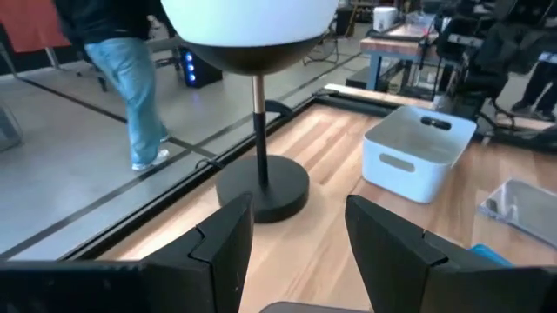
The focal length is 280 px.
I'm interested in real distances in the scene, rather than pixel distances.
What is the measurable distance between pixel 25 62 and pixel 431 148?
217.90 inches

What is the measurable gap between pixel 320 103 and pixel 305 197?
477 mm

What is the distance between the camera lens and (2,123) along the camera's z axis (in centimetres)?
247.4

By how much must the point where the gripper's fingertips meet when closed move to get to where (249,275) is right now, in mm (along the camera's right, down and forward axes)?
(-51, 132, 256)

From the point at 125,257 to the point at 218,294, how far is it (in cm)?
40.2

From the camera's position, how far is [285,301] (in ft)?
1.094

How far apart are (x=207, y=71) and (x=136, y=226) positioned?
4002 mm

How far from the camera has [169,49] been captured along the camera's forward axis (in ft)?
15.317

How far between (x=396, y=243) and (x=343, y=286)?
1.027 feet

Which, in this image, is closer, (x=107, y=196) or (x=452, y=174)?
(x=452, y=174)

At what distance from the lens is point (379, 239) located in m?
0.079

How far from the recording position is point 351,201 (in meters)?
0.101

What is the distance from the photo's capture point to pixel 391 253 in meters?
0.073

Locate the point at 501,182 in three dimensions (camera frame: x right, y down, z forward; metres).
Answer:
(0.416, 0.043, 0.524)

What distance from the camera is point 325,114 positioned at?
0.811m

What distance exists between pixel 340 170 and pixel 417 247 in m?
0.507

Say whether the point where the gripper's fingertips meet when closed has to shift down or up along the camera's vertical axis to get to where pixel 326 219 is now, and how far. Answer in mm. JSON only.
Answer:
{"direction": "down", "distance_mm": 76}

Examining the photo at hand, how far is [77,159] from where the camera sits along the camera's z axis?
236.8cm

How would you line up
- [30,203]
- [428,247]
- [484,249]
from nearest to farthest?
[428,247], [484,249], [30,203]

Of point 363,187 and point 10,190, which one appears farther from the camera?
point 10,190

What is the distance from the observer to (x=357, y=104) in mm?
823

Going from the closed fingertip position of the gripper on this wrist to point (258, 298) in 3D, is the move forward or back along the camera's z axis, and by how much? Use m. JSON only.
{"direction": "forward", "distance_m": 0.227}

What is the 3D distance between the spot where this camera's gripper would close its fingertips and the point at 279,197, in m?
0.348

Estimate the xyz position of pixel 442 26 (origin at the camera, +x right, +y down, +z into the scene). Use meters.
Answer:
(0.285, -0.234, 0.491)

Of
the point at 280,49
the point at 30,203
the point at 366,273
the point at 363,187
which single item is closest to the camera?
the point at 366,273

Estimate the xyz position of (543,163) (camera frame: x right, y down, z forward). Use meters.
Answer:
(0.542, 0.007, 0.575)
